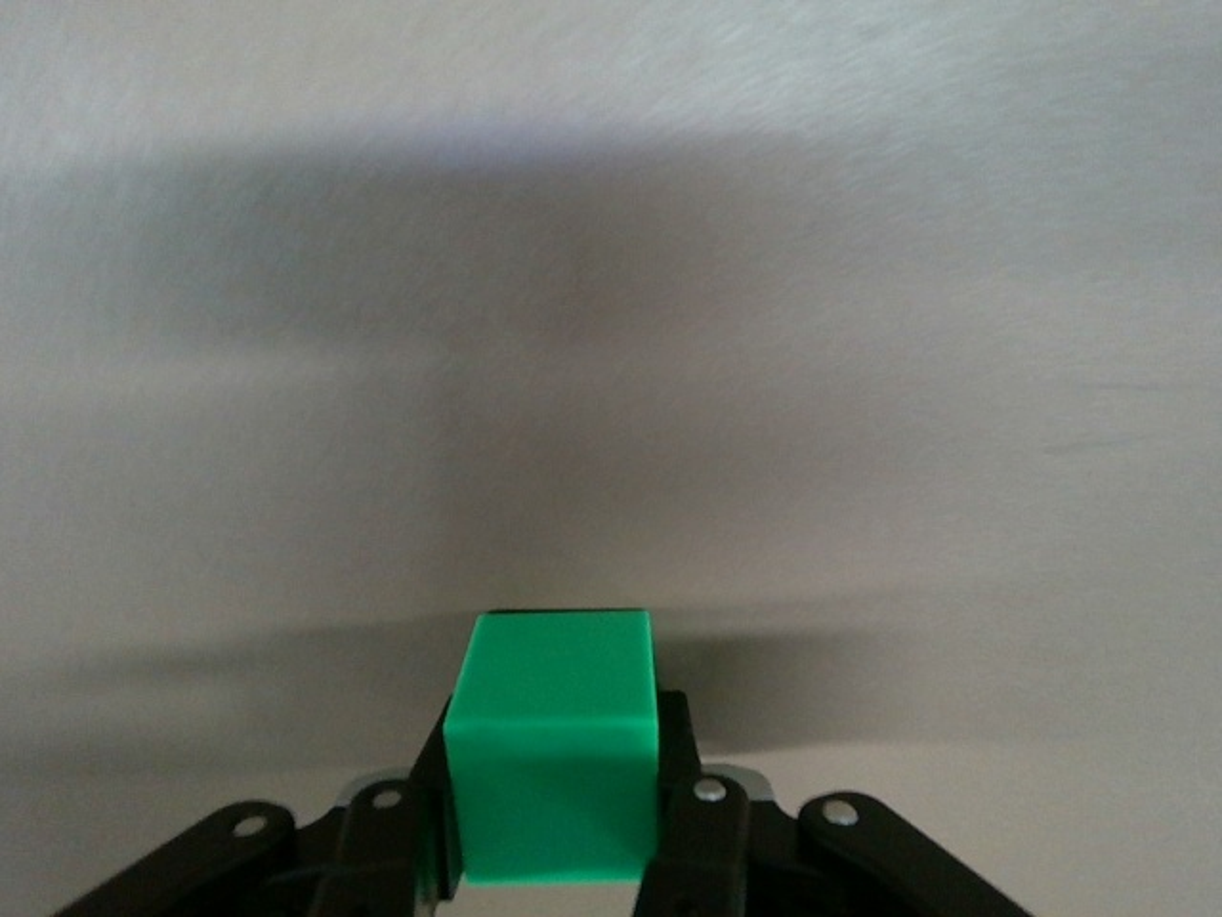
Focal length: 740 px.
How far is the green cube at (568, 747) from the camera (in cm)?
11.5
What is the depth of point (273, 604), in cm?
15.1
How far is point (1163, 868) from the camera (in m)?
0.169
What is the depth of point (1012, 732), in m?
0.156
